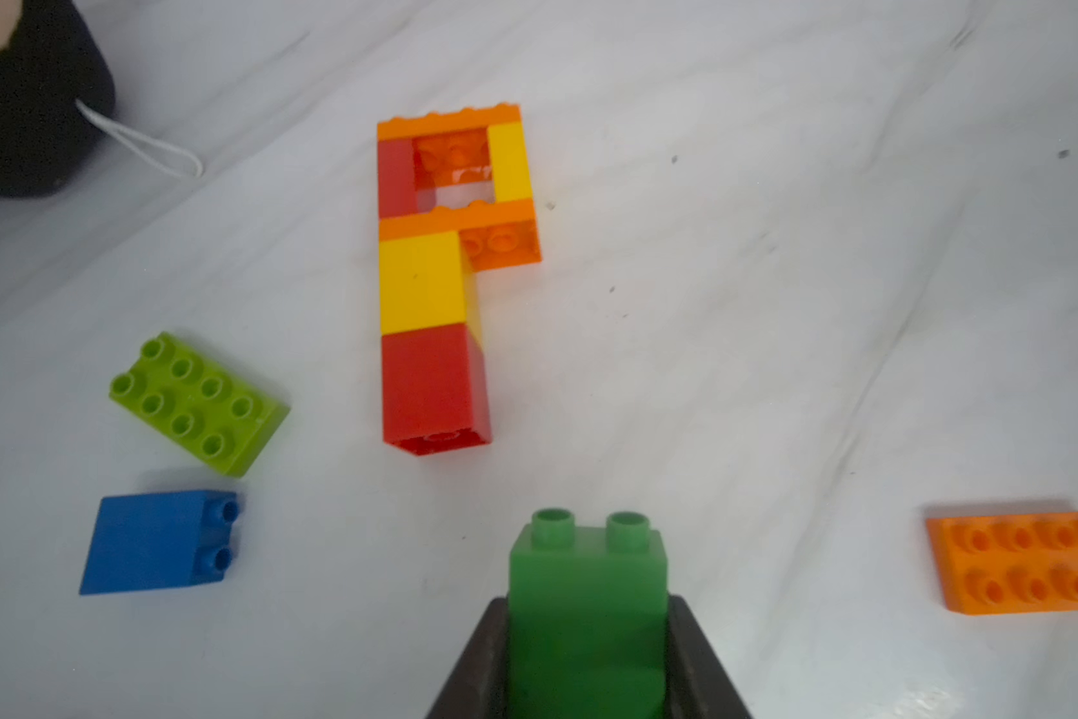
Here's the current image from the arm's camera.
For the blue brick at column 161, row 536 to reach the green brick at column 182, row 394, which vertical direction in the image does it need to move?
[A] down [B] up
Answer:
[B] up
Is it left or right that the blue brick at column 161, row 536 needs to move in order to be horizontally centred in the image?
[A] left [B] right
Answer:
[B] right
